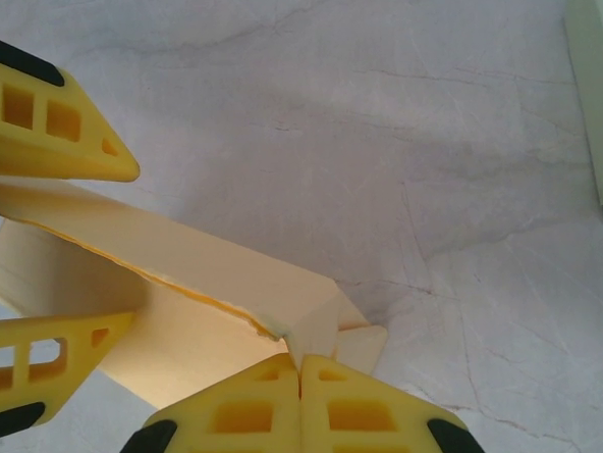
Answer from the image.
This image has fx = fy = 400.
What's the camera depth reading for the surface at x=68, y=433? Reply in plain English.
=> 26.0 centimeters.
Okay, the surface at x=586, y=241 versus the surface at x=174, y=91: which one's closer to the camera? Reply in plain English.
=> It looks like the surface at x=586, y=241 is nearer.
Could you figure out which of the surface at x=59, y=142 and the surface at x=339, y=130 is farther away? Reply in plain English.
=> The surface at x=339, y=130.
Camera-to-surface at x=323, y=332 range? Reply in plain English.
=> Depth: 10.2 centimeters.
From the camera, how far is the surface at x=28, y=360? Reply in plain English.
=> Maybe 10.0 centimeters.
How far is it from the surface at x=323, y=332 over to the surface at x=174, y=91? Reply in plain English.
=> Around 23.4 centimeters.
